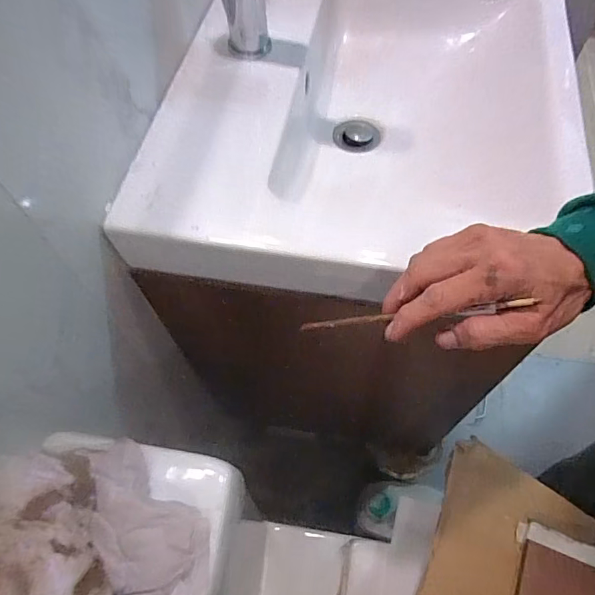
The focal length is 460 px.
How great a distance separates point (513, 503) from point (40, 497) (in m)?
0.547

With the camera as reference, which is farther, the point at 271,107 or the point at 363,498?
the point at 363,498

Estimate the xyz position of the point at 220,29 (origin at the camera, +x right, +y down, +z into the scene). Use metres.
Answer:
(-0.085, -0.308, 0.552)

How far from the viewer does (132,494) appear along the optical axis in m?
0.329

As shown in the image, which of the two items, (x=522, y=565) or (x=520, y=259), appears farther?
(x=522, y=565)

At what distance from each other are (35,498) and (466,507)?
1.601 ft

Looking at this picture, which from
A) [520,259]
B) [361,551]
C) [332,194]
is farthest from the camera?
[361,551]

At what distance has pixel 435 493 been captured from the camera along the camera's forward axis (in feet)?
2.958

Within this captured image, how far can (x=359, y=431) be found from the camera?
2.997 feet

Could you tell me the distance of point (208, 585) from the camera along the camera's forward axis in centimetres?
32.4

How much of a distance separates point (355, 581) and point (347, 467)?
0.289 metres

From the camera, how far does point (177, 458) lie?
1.230 ft

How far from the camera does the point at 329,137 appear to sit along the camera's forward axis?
0.622 metres

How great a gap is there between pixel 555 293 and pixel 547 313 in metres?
0.014

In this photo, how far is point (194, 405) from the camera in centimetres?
86.3

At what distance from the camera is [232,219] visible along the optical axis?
16.85 inches

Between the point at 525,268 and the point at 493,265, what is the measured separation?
21 millimetres

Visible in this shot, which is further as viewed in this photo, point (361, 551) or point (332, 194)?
point (361, 551)

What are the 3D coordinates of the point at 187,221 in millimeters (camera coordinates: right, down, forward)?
(-94, -67, 423)

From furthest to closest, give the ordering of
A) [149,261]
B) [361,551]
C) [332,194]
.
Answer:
1. [361,551]
2. [332,194]
3. [149,261]

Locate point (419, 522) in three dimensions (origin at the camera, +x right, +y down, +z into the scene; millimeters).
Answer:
(181, 328, 656)

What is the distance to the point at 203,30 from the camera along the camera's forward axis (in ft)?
1.854

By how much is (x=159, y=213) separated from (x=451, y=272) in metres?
0.264
